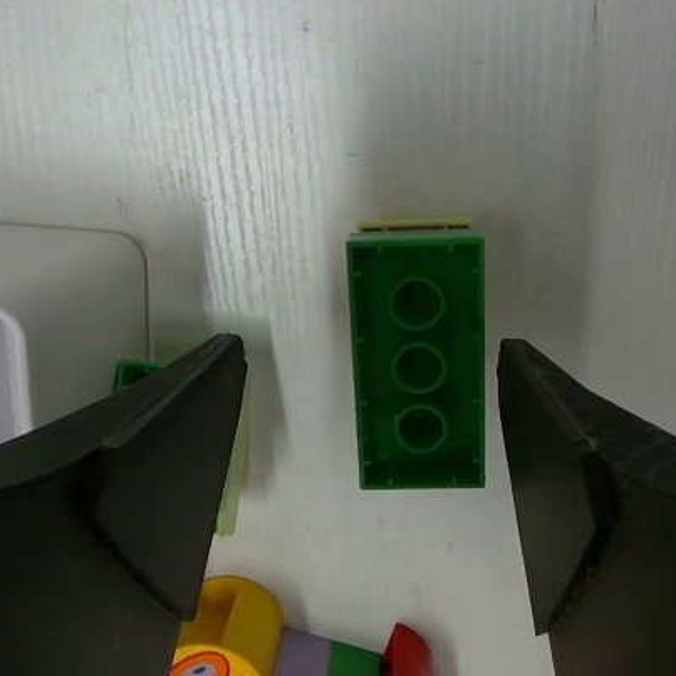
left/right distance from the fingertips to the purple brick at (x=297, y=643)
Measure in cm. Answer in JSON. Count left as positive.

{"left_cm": 2.9}

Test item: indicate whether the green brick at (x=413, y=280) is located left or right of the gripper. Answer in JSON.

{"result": "right"}

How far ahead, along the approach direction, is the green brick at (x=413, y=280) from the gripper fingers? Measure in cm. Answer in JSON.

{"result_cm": 1.4}

